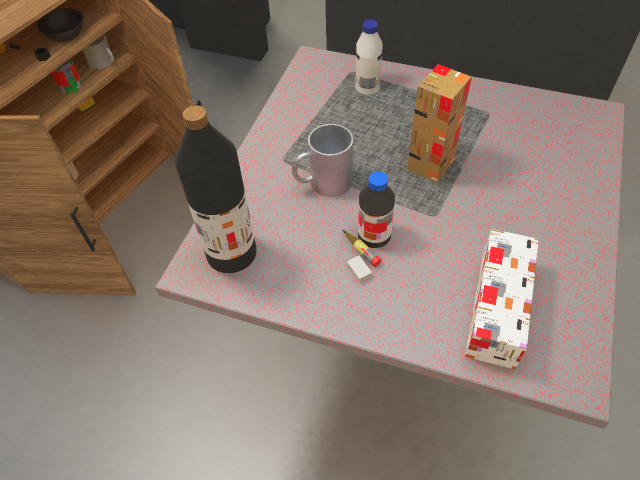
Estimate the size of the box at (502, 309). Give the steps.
True span ≈ 20.8 cm
Opposite edges: (493, 363), (516, 234)
Span in pixels = sqrt((516 - 493)^2 + (363 - 234)^2) = 131 px
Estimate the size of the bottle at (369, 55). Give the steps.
True span ≈ 15.6 cm
Opposite edges: (369, 20), (369, 94)
Span in pixels = 94 - 20 = 74 px
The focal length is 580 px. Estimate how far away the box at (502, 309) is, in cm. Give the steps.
Depth = focal length * true span / span in pixels = 580 * 20.8 / 131 = 92.1 cm
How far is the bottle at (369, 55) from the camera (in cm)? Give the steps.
Depth = focal length * true span / span in pixels = 580 * 15.6 / 74 = 122.3 cm
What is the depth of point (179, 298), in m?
0.962
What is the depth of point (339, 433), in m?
1.657
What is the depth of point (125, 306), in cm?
193.6
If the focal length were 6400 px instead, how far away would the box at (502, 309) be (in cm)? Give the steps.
Depth = focal length * true span / span in pixels = 6400 * 20.8 / 131 = 1016.2 cm
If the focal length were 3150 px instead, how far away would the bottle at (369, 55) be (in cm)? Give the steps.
Depth = focal length * true span / span in pixels = 3150 * 15.6 / 74 = 664.1 cm
